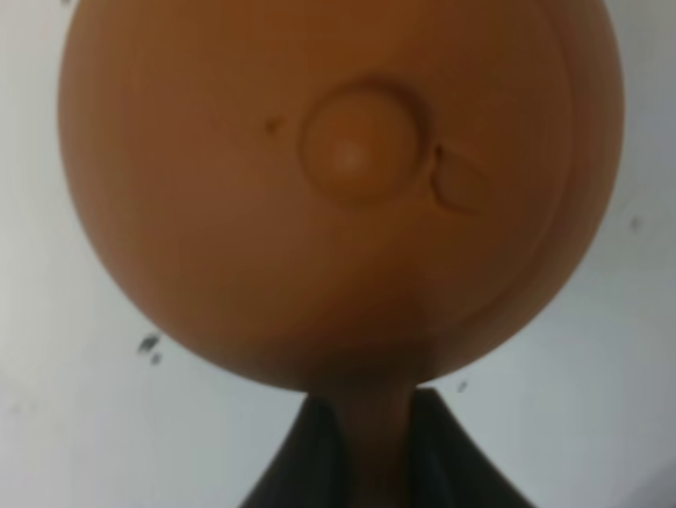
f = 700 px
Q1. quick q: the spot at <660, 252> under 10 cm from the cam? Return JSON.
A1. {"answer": false}

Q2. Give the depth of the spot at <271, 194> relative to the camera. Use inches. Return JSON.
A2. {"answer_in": 4.9}

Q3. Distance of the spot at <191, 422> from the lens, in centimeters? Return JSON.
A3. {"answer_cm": 21.8}

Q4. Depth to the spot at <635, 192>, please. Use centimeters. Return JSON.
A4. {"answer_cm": 23.1}

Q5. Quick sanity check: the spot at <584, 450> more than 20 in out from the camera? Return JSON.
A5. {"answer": false}

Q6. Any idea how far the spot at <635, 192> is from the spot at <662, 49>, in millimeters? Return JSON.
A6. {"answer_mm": 46}

